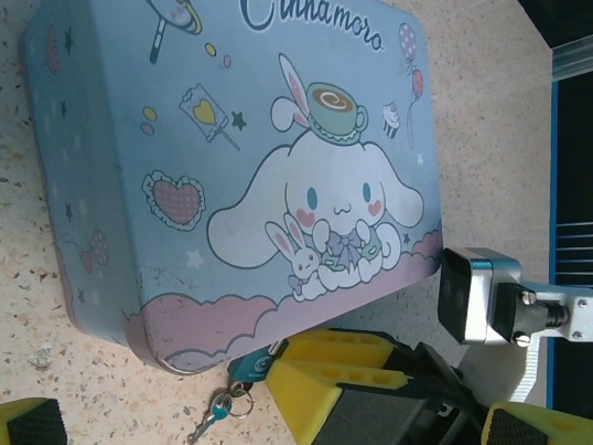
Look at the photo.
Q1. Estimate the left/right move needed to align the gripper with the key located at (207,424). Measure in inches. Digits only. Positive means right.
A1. -1.2

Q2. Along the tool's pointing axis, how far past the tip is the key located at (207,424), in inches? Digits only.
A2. 3.4

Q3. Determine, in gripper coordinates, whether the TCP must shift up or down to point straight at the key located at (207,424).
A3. down

